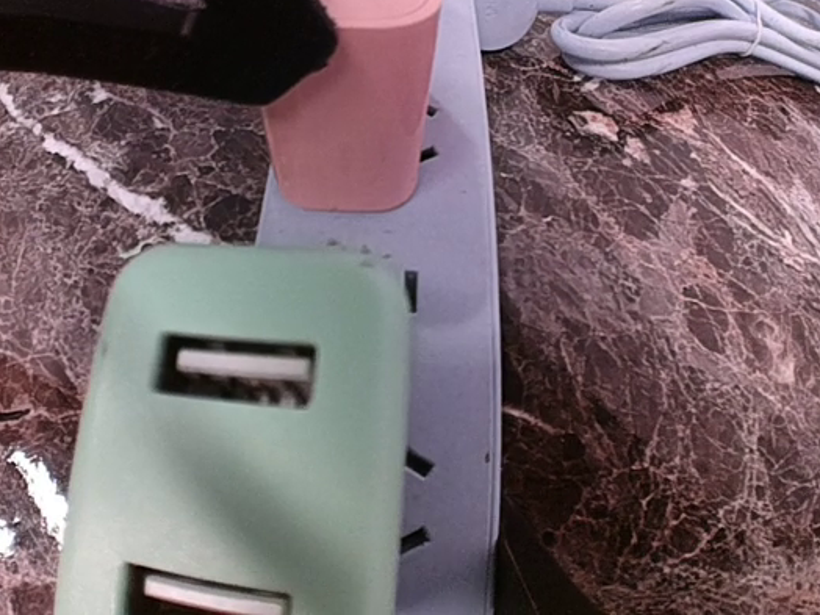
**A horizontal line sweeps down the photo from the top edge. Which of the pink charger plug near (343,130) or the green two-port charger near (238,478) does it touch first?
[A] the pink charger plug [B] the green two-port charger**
A

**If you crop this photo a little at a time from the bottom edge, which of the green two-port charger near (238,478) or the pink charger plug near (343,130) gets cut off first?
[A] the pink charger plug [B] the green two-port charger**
B

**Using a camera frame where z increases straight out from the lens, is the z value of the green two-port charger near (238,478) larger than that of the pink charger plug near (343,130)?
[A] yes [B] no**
B

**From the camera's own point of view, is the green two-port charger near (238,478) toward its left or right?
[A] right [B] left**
B

